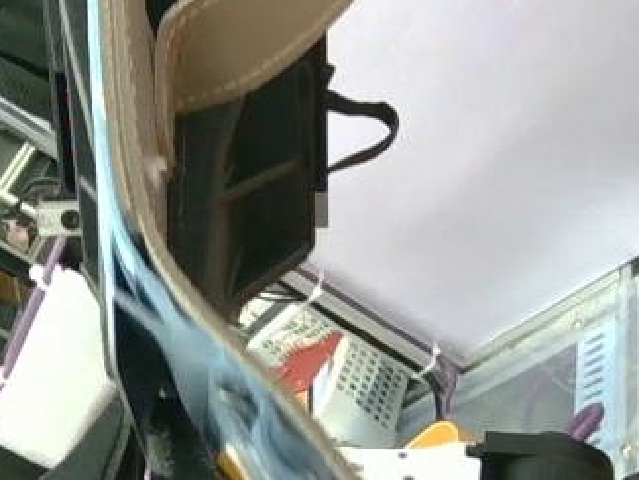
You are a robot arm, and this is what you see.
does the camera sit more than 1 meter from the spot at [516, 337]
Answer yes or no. no
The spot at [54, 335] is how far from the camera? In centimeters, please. The range from the camera to the spot at [54, 335] is 41 centimeters.
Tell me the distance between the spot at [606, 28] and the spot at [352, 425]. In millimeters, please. Between the spot at [606, 28] and the spot at [352, 425], the distance is 444 millimeters.
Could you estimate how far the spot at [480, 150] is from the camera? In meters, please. In this image, the depth of the spot at [480, 150] is roughly 0.70 meters.
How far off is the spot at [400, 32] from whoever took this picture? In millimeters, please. The camera sees the spot at [400, 32] at a depth of 638 millimeters.
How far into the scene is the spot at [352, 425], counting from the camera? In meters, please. The distance from the camera to the spot at [352, 425] is 0.86 meters.
